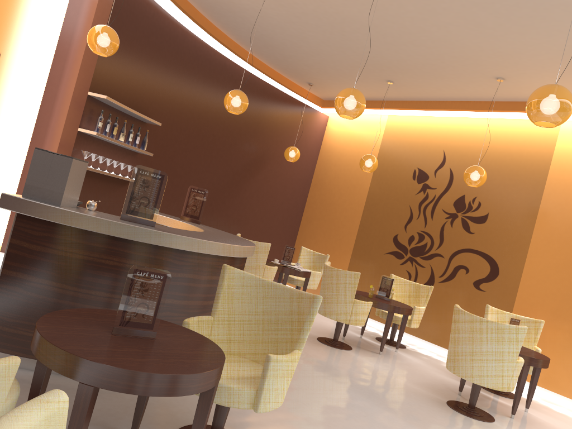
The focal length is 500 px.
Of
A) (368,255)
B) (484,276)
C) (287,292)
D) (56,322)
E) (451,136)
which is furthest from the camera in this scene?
(368,255)

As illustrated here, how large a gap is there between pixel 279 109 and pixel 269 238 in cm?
256

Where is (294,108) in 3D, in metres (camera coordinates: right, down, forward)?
(0.17, -2.11, 9.86)

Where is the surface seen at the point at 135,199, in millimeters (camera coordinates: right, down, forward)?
(-1091, -107, 3588)

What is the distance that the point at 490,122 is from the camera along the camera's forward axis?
317 inches

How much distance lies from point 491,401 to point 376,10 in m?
4.69

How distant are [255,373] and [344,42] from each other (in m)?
5.23

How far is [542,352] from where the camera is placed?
270 inches

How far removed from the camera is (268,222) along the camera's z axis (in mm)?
9915

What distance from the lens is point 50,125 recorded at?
6.71 m

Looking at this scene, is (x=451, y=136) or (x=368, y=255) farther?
(x=368, y=255)

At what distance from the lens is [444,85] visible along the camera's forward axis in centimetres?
749

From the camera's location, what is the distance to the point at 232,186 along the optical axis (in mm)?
9051

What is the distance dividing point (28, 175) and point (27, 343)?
111 centimetres

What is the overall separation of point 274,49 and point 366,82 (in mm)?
1645

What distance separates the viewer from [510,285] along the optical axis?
24.1ft

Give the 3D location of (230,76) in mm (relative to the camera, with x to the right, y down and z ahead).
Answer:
(-950, -2364, 8469)

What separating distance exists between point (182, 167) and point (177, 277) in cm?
461

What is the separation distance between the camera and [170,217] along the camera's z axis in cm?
557

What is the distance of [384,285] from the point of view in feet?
23.2

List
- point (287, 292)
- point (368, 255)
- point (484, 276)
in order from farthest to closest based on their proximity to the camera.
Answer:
point (368, 255)
point (484, 276)
point (287, 292)

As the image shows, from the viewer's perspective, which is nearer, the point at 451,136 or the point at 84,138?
the point at 84,138

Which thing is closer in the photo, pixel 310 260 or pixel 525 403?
pixel 525 403
